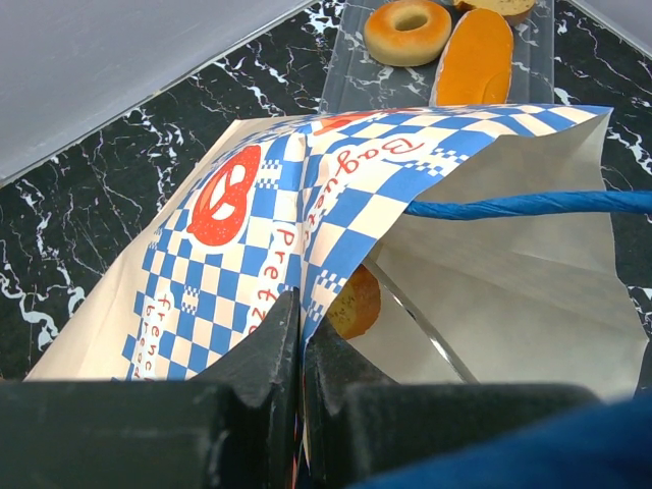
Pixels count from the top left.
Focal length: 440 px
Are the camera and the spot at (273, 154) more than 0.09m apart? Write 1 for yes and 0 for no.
1

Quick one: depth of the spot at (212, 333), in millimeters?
Relative to the camera, the spot at (212, 333) sits at a depth of 158mm.

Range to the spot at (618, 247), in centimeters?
The spot at (618, 247) lies at roughly 42.7cm from the camera.

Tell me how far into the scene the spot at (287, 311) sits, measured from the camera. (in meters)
The spot at (287, 311) sits 0.121m from the camera.

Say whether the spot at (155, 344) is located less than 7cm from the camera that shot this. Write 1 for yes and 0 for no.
0

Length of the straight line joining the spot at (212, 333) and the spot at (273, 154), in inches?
Measured point to point, the spot at (212, 333) and the spot at (273, 154) are 2.7in apart.

